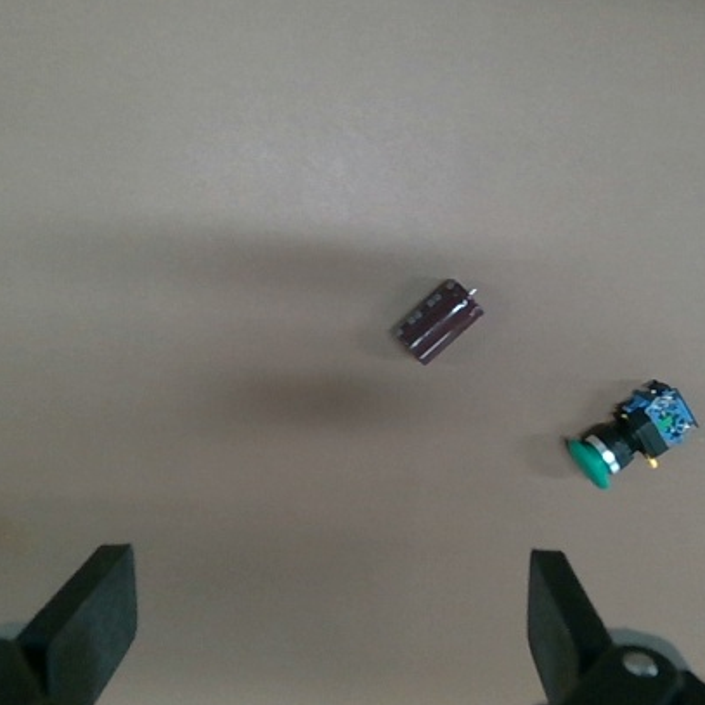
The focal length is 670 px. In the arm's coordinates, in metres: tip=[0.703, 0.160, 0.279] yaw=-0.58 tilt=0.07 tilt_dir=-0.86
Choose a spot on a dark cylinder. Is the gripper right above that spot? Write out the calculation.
Dark cylinder: pixel (439, 321)
Where the gripper would land: (333, 353)
Offset right in the image ≈ 0.066 m
Offset up in the image ≈ 0.023 m
Image right, in the arm's axes = (cos(yaw), sin(yaw)) = (cos(-0.58), sin(-0.58)) = (0.836, -0.548)
Image up, in the arm's axes = (-sin(yaw), cos(yaw)) = (0.548, 0.836)
Move = offset right × image right + offset up × image up = 0.066 × (0.836, -0.548) + 0.023 × (0.548, 0.836) = (0.068, -0.017) m
Target = tip + move = (0.703, 0.160) + (0.068, -0.017) = (0.771, 0.143) m
Length of the move = √(0.068² + (-0.017)²) = 0.070 m
Lined up (within 0.02 m)? 0.070 ≥ 0.02, so no
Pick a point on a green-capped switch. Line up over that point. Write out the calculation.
Green-capped switch: pixel (633, 437)
Where the gripper would land: (333, 353)
Offset right in the image ≈ 0.196 m
Offset up in the image ≈ -0.059 m
Image right, in the arm's axes = (cos(yaw), sin(yaw)) = (cos(-0.58), sin(-0.58)) = (0.836, -0.548)
Image up, in the arm's axes = (-sin(yaw), cos(yaw)) = (0.548, 0.836)
Move = offset right × image right + offset up × image up = 0.196 × (0.836, -0.548) + (-0.059) × (0.548, 0.836) = (0.132, -0.157) m
Target = tip + move = (0.703, 0.160) + (0.132, -0.157) = (0.835, 0.003) m
Length of the move = √(0.132² + (-0.157)²) = 0.205 m
Already lined up (within 0.02 m)? 0.205 ≥ 0.02, so no
